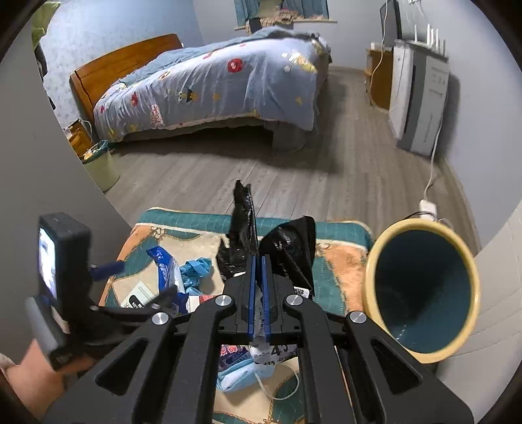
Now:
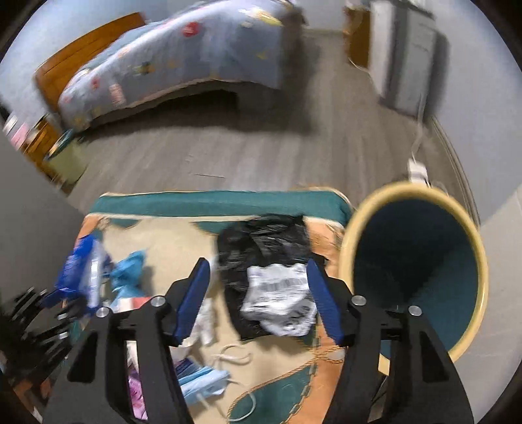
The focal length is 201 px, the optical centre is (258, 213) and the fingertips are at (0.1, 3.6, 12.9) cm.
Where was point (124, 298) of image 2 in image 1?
[192, 295]
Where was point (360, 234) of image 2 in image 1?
[380, 257]
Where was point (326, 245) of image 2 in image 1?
[354, 264]
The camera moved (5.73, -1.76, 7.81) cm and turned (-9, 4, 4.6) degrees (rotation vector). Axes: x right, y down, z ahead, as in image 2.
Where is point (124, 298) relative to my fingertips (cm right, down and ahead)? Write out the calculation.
In image 1: (192, 295)
Lens distortion: too large to triangulate
Depth by eye ≈ 20.2 cm
Right of the camera ≈ -17.5 cm
Down from the camera ≈ 11.1 cm
Offset = (right, down, depth) − fingertips = (-17.5, 11.1, 20.2) − (0.1, 3.6, 12.9) = (-17.6, 7.5, 7.3) cm
Would the fingertips close on that exact spot? no
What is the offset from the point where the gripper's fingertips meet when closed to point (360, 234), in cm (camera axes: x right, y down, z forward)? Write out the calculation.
In image 1: (380, 257)
Lens distortion: too large to triangulate
Depth by eye ≈ 20.9 cm
Right of the camera ≈ 11.7 cm
Down from the camera ≈ 2.4 cm
Offset = (right, down, depth) − fingertips = (11.7, 2.4, 20.9) − (0.1, 3.6, 12.9) = (11.6, -1.2, 8.0) cm
Would the fingertips close on that exact spot? no
